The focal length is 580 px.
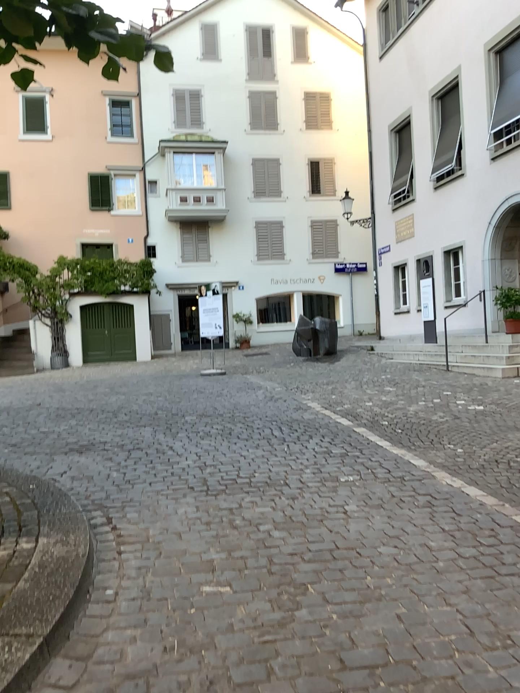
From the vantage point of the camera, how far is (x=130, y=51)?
3.25 m

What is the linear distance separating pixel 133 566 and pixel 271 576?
28.8 inches

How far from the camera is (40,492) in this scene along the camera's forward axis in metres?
4.03

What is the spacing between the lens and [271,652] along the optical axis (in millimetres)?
2291

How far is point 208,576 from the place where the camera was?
9.59 ft

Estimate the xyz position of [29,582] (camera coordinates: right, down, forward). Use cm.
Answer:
(-105, 112, 265)

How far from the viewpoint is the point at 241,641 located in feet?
7.73

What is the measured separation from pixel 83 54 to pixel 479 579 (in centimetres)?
343

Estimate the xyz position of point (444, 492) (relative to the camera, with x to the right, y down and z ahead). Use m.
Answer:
(1.40, 1.16, 4.34)

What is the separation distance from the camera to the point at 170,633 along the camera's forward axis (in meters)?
2.40

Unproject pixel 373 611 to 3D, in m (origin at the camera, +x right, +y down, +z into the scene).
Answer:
(0.52, 1.23, 2.60)

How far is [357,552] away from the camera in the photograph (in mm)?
3254

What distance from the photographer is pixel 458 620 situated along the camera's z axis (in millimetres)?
2559

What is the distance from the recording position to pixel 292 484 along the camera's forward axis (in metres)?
4.52

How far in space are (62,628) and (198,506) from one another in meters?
1.68
